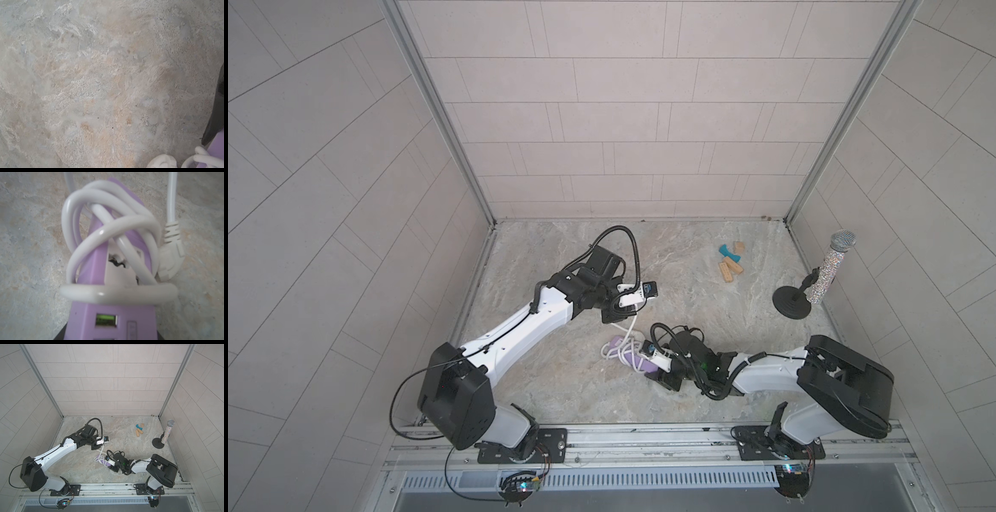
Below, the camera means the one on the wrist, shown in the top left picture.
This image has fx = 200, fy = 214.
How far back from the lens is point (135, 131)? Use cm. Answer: 25.7
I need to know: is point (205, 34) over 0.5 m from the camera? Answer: No.
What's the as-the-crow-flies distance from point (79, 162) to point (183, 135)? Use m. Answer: 0.140
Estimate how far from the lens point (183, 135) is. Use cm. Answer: 24.2
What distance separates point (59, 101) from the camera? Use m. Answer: 0.297
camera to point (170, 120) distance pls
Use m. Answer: 0.251
